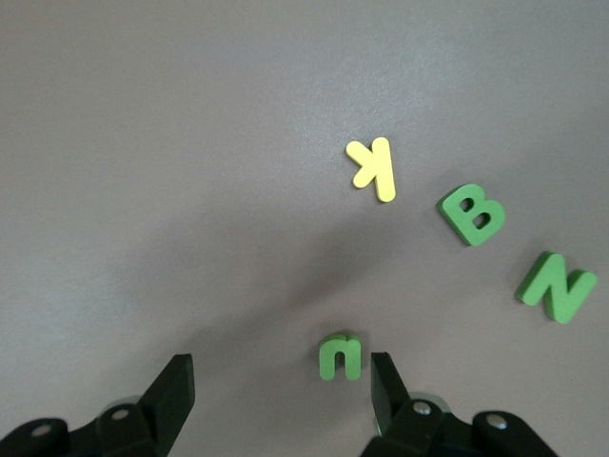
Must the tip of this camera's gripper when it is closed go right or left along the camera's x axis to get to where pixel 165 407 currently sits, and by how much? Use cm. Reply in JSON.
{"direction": "left", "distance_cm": 3.6}

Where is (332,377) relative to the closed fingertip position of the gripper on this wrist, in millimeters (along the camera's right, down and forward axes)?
(25, 23, 43)

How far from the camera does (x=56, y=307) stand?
21.1 centimetres

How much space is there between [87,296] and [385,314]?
0.562 feet

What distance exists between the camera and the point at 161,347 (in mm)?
213

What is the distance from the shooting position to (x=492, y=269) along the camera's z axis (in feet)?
0.67

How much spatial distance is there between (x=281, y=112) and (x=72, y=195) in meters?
0.12

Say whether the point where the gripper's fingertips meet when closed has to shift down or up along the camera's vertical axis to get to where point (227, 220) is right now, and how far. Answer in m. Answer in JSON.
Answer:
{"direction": "up", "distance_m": 0.065}

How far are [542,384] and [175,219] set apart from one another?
0.23 meters

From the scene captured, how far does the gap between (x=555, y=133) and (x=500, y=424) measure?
0.529ft

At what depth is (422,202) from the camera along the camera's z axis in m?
0.20

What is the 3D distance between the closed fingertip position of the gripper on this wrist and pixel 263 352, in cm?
5.2

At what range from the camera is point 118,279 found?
20.8 centimetres

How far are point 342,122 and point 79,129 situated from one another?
14.2 cm

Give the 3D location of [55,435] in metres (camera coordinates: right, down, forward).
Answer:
(-0.067, 0.055, 0.098)

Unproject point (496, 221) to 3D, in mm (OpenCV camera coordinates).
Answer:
(100, -5, 193)

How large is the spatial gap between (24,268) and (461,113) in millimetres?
258

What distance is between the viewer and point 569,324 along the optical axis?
0.676 ft

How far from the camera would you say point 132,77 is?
0.19 metres

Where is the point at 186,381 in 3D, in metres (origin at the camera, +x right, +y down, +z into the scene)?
(-0.047, 0.059, 0.144)

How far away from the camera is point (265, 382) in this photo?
8.45 inches

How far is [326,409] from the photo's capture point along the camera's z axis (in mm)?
216
